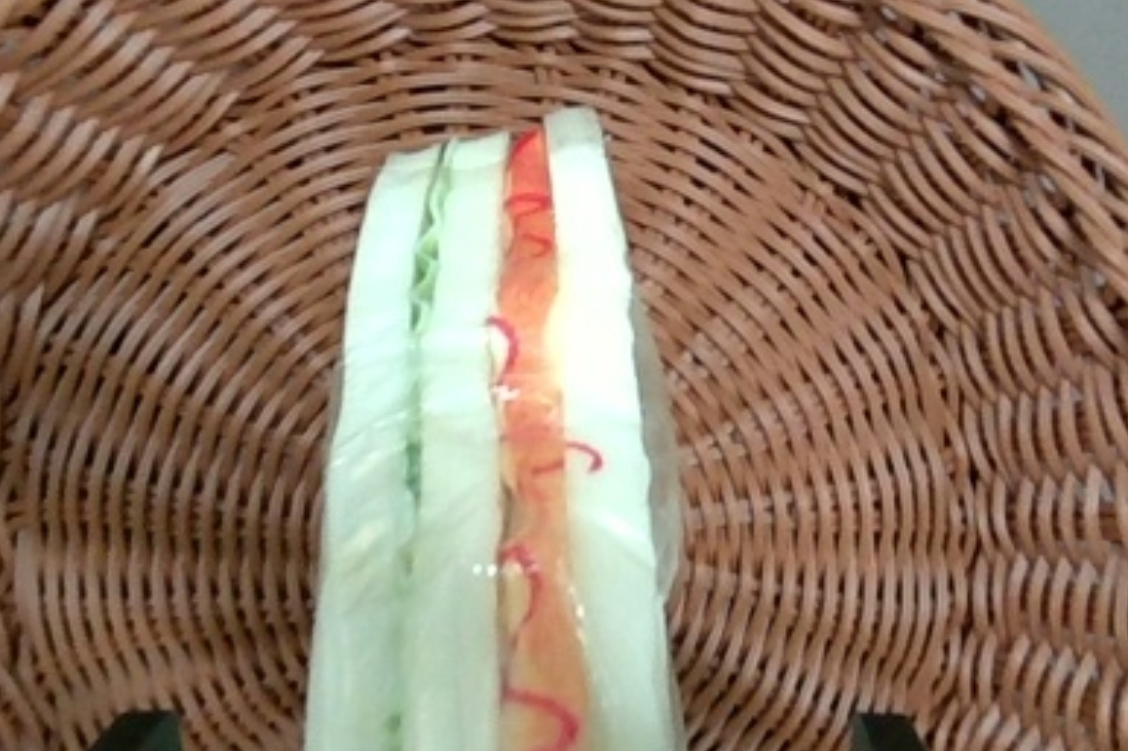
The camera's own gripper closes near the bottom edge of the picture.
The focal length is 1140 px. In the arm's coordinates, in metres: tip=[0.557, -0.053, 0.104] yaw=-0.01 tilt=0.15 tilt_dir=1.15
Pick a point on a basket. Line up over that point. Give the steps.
Basket: pixel (1, 486)
Spot straight below the gripper: (525, 731)
Error right in the picture ≈ -0.115 m
Error up in the picture ≈ 0.027 m
Picture right, in the arm's axes = (cos(yaw), sin(yaw)) = (cos(-0.01), sin(-0.01)) = (1.000, -0.010)
Picture up, in the arm's axes = (-sin(yaw), cos(yaw)) = (0.010, 1.000)
Move = error right × picture right + error up × picture up = -0.115 × (1.000, -0.010) + 0.027 × (0.010, 1.000) = (-0.115, 0.028) m
Target = tip + move = (0.557, -0.053) + (-0.115, 0.028) = (0.442, -0.025) m
Distance to move = √((-0.115)² + 0.028²) = 0.118 m
Lined up before the move (within 0.02 m)? 0.118 ≥ 0.02, so no
